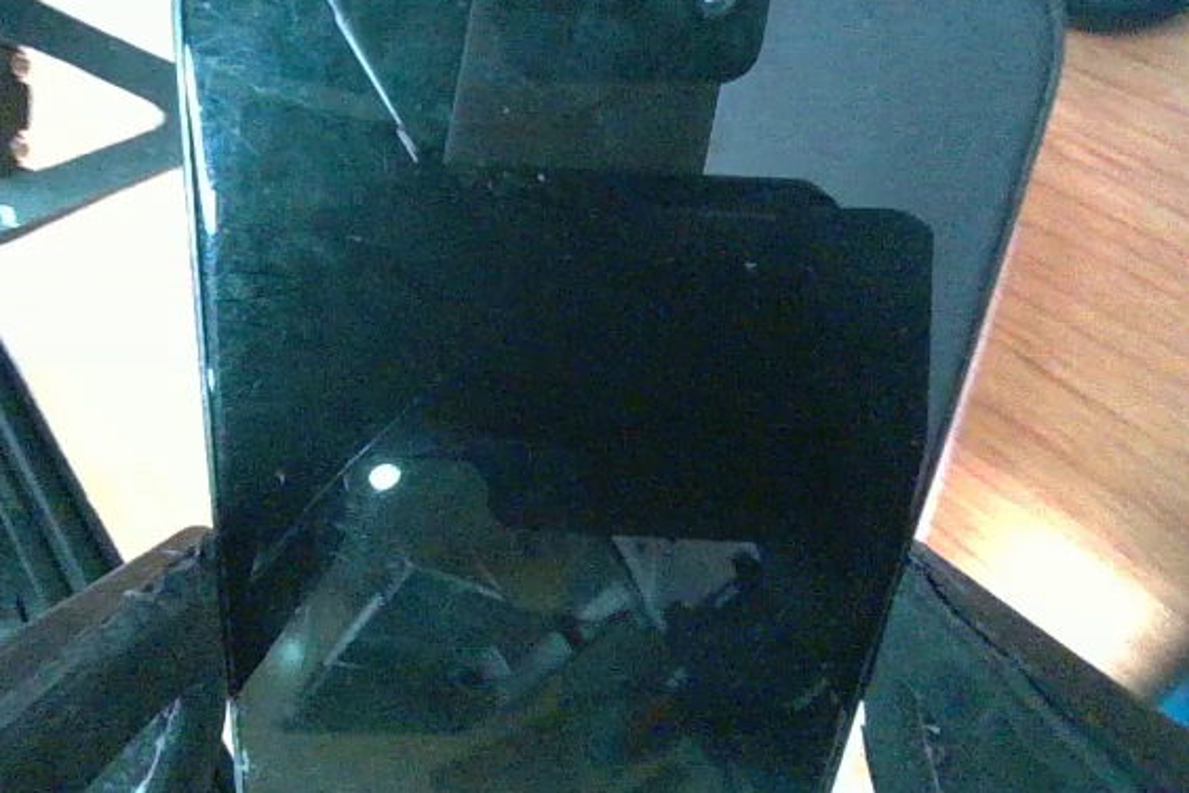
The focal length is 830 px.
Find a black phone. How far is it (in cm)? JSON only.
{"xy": [608, 188], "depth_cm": 7.4}
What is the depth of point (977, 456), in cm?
13.4
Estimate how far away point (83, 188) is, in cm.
18.9
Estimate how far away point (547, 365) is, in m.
0.08
